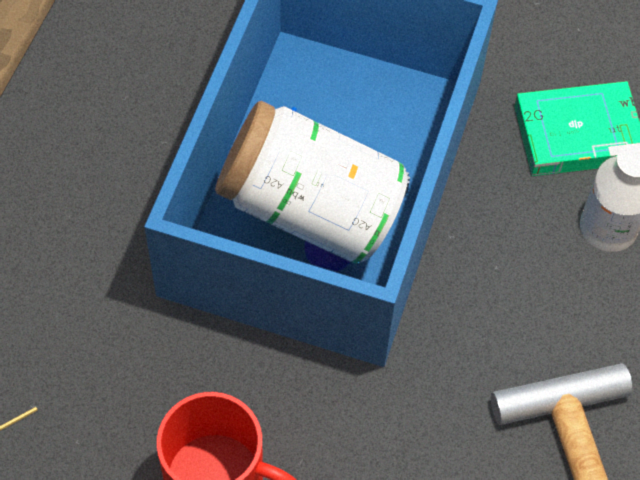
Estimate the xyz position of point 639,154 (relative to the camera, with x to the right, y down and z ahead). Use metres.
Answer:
(0.257, -0.069, 1.174)

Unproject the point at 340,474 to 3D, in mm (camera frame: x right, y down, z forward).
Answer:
(16, 185, 1153)

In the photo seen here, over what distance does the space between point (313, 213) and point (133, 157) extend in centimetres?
24.0

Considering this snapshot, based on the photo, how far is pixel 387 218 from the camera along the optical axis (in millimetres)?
1119

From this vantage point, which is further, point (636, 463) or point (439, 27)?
point (439, 27)

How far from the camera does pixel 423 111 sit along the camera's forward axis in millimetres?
1314

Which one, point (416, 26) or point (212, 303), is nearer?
point (212, 303)

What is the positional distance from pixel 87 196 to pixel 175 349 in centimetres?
16.6

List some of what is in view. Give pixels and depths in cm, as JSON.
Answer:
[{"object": "hammer", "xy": [567, 411], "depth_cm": 115.6}]

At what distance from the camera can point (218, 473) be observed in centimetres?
114.7

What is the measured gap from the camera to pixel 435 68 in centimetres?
132.3

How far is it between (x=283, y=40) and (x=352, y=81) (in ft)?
0.254

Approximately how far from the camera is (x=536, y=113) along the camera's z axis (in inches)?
50.94

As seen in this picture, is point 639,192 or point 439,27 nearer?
point 639,192

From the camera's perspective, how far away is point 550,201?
50.25 inches

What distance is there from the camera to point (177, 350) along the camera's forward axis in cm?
120.0

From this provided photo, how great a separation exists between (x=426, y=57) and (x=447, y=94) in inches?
1.54

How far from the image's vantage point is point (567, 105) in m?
1.299
